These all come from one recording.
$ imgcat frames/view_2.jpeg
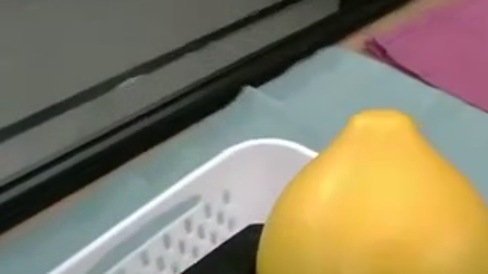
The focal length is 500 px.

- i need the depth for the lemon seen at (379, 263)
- approx. 6cm
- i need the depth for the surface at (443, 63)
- approx. 43cm
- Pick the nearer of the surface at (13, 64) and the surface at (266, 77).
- the surface at (266, 77)
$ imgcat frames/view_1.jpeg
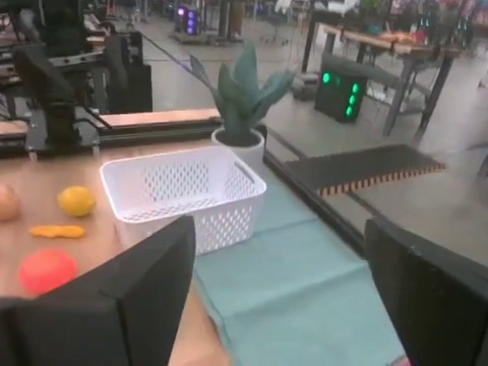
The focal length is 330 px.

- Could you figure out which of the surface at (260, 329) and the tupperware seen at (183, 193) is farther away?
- the tupperware seen at (183, 193)
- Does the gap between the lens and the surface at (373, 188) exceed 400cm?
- nope
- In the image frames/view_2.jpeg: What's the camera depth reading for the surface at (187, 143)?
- approx. 36cm
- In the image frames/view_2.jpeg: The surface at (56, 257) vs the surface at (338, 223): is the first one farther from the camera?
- yep
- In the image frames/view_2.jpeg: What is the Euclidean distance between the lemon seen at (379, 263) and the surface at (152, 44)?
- approx. 227cm
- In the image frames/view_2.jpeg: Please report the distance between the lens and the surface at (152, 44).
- approx. 226cm
